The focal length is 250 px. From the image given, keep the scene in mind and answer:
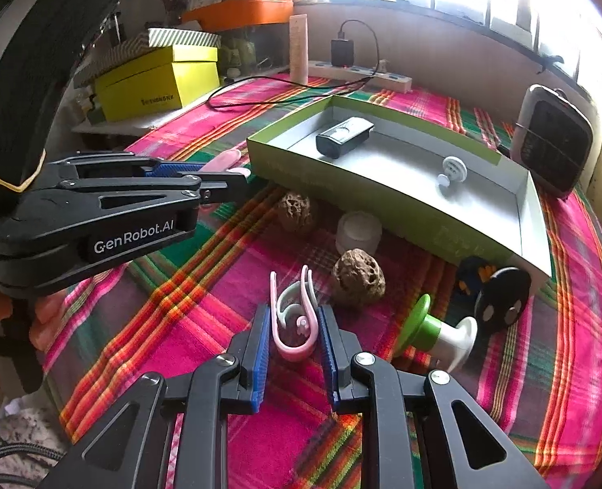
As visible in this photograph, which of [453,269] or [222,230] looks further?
[222,230]

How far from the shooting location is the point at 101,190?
6.9cm

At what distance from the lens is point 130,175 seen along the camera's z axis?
116 mm

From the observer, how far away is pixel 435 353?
9.3 cm

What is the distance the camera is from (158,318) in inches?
4.93

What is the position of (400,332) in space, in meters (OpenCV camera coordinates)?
(0.053, 0.046, 0.119)

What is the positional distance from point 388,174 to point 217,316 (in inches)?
6.89

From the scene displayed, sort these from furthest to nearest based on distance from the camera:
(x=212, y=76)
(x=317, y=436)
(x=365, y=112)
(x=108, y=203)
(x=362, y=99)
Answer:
1. (x=212, y=76)
2. (x=362, y=99)
3. (x=365, y=112)
4. (x=317, y=436)
5. (x=108, y=203)

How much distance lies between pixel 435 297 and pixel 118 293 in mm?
206

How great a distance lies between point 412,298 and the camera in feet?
0.430

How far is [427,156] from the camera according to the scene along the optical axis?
0.734 ft

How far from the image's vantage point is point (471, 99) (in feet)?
1.362

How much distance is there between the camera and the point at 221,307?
131mm

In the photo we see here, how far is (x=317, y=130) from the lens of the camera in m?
0.255

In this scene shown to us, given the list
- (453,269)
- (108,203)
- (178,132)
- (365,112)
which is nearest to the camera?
(108,203)

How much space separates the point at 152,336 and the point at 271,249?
91mm

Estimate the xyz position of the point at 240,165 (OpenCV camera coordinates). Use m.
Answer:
(-0.056, -0.074, 0.219)

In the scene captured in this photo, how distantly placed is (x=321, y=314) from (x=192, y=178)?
0.088 m

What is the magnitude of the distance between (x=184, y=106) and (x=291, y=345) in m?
0.447

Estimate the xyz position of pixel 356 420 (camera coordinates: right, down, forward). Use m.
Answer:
(0.026, 0.081, 0.092)

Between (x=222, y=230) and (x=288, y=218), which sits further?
(x=222, y=230)

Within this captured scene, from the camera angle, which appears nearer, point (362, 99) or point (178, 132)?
point (178, 132)

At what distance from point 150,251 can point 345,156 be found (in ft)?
0.624
